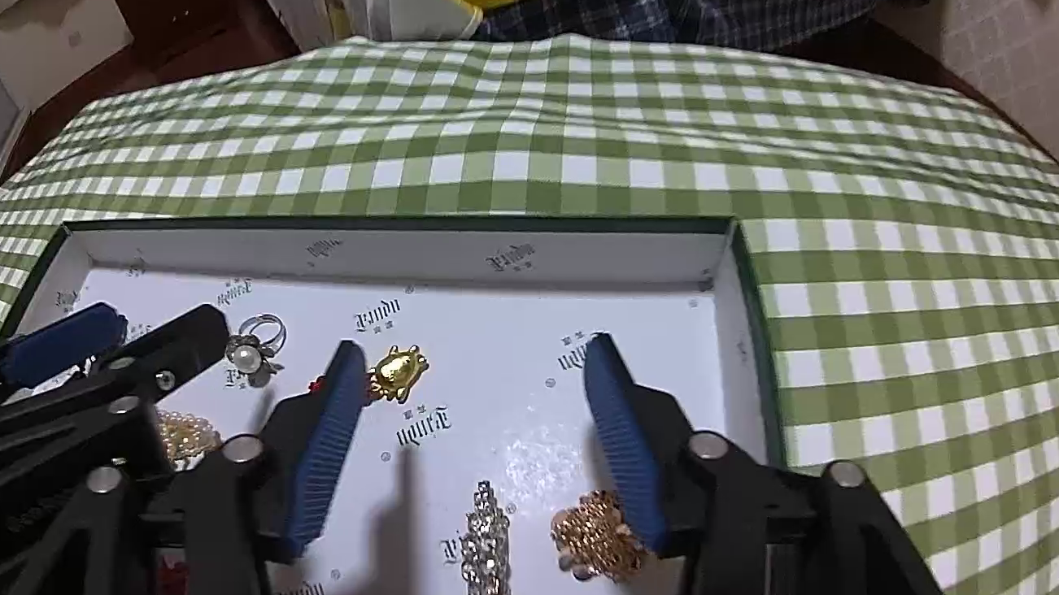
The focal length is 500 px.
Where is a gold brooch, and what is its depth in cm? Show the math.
Location: (399, 369)
Edge pixels: (377, 399), (414, 345)
Span in the image = √((414 - 377)² + (399 - 345)²) = 65 px
Real span ≈ 2.3 cm
Depth = focal length × real span / span in the image = 500 × 2.3 / 65 = 17.7 cm
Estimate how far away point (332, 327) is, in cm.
18.6
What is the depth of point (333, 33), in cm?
58.5
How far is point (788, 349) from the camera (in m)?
0.150
